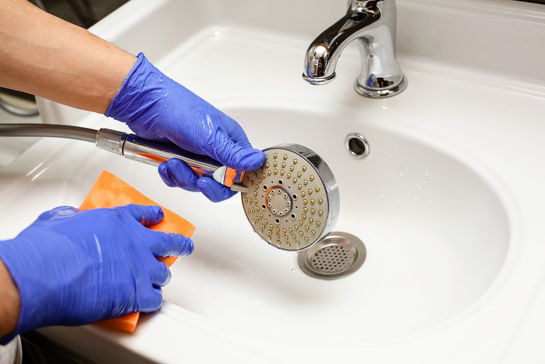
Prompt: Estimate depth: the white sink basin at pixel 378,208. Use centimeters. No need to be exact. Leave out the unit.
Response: 79

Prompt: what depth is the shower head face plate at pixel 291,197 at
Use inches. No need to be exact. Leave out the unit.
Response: 25

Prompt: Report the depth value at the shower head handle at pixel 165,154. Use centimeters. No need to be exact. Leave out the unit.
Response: 69

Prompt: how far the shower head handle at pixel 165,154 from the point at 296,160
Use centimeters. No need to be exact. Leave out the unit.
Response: 14

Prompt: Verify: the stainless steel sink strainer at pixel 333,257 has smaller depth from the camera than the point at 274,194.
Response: no

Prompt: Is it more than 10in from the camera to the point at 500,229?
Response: yes

